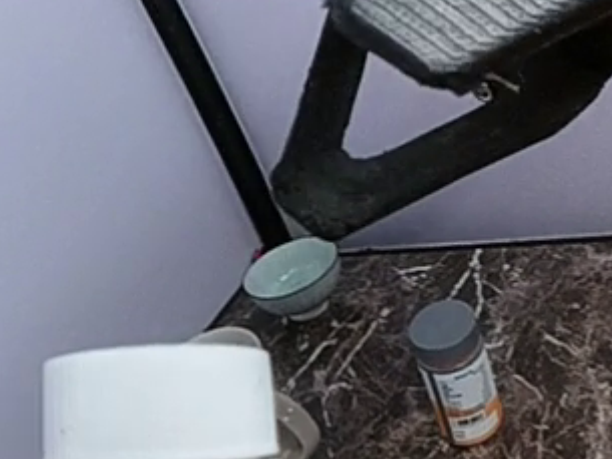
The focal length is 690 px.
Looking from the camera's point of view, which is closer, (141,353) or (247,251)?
(141,353)

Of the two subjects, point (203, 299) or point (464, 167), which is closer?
point (464, 167)

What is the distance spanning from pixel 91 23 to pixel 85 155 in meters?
0.162

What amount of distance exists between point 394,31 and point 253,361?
40 mm

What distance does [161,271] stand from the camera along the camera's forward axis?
2.621 feet

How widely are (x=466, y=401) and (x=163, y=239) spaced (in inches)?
17.48

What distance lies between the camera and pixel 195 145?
872mm

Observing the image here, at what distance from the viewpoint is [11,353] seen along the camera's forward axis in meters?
0.620

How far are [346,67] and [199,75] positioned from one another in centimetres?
76.3

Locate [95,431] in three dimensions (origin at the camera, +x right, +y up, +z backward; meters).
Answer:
(-0.021, -0.021, -0.067)

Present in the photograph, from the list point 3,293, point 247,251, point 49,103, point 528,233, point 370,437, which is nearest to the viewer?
point 370,437

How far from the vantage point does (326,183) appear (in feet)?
0.411

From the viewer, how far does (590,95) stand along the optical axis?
14.6 centimetres

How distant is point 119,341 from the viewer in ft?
2.416

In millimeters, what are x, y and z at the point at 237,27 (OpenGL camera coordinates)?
(-78, 249, -820)

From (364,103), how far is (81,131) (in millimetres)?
325

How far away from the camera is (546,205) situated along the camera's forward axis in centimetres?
76.8

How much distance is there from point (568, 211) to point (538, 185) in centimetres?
4.7

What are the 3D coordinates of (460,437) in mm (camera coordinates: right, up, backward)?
(124, -158, -512)

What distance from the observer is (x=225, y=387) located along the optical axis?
2.84 inches

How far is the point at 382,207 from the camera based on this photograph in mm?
127

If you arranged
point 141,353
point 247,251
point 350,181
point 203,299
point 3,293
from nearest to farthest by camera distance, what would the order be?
point 141,353, point 350,181, point 3,293, point 203,299, point 247,251

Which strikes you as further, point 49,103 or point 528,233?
point 528,233
